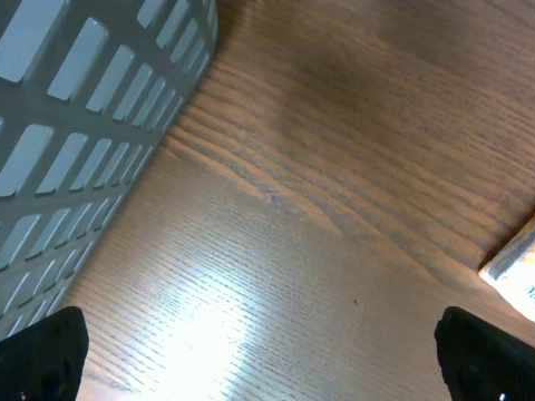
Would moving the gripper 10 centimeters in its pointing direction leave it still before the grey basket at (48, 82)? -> no
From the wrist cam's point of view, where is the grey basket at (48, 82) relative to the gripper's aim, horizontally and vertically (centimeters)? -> left: 6.6 centimeters, up: 5.6 centimeters
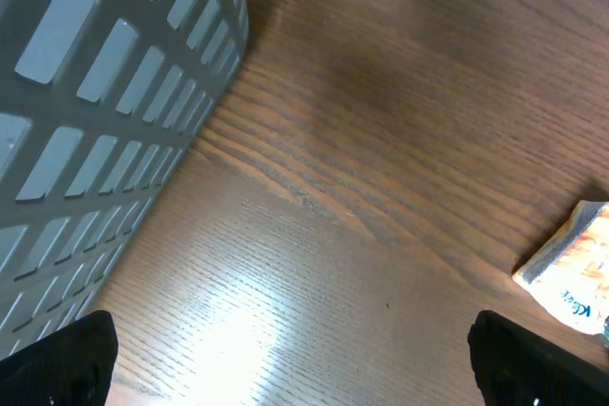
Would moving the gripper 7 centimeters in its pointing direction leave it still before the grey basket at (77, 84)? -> no
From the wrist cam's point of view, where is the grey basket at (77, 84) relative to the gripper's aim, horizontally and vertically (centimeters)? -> left: 5.9 centimeters, up: 5.7 centimeters
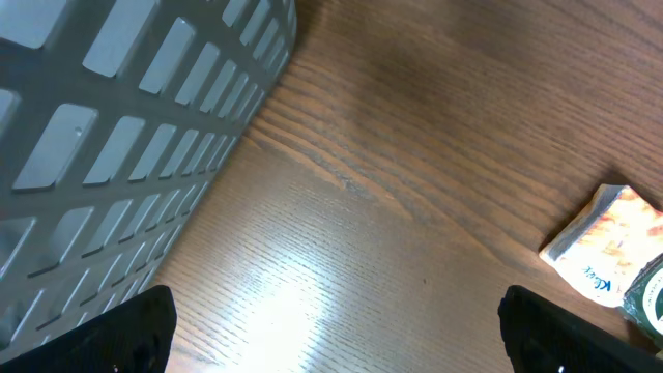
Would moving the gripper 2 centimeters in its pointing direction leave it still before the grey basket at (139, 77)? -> yes
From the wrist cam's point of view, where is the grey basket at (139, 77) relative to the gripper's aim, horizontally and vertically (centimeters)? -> left: 5.9 centimeters, up: 5.7 centimeters
